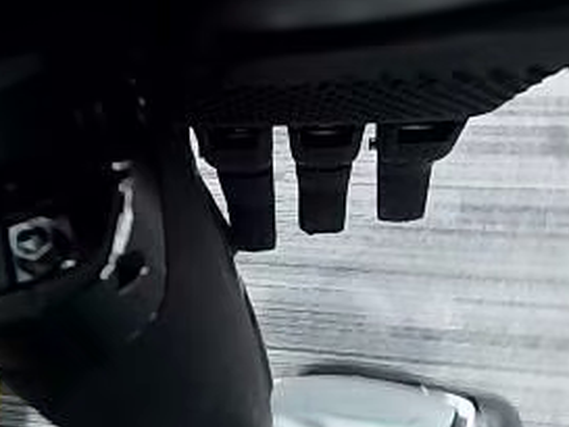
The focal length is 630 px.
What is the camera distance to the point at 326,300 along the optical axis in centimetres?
57.9

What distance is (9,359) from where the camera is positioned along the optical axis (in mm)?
62

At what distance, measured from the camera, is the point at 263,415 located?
0.085 meters

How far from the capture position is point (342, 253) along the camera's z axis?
0.597 m

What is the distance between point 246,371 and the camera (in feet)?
0.258

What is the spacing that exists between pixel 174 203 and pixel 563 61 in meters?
0.039

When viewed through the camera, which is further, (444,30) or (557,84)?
(557,84)

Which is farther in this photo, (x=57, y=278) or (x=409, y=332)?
(x=409, y=332)

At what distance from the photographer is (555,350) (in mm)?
543

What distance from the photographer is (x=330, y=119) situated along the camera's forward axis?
0.257ft

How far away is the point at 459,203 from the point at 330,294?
0.487 ft

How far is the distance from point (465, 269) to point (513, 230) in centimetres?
5.7

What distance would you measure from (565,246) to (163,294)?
1.894 feet

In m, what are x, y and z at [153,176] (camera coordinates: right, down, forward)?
(-0.013, -0.004, 0.062)

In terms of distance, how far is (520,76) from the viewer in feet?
0.213

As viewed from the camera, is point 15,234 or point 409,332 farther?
point 409,332

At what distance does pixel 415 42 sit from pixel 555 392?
54.6 cm

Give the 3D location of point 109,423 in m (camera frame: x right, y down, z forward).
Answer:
(-0.022, 0.026, 0.073)

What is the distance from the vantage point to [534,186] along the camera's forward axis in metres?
0.604

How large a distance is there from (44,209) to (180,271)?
0.015 m

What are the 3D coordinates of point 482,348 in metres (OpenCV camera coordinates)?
(0.171, 0.119, 0.549)
